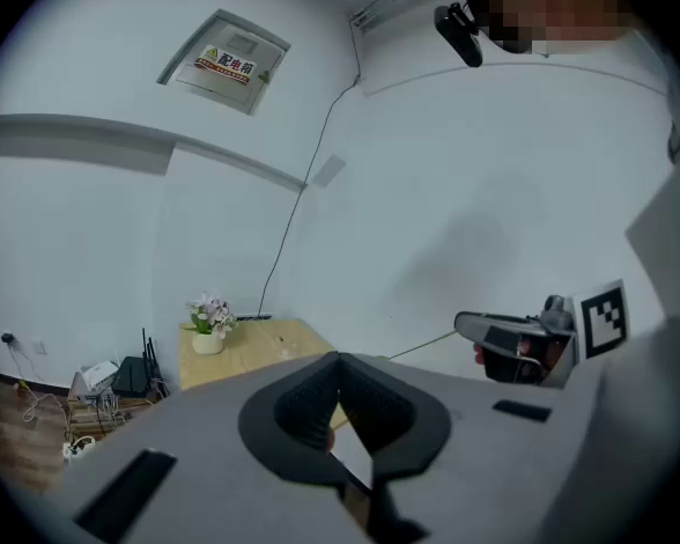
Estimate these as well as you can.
From where the picture was taken, the spot at pixel [318, 236] is about 95.2 cm away.
The range from the camera to the spot at pixel [259, 179] is 74.9 cm.
The distance between the lens and the spot at pixel [412, 221] is 58.6 cm.
The z-distance from the camera to the spot at pixel [293, 170] is 79.4 cm.
Of the spot at pixel [327, 285] and the spot at pixel [219, 367], the one sitting further away is the spot at pixel [327, 285].
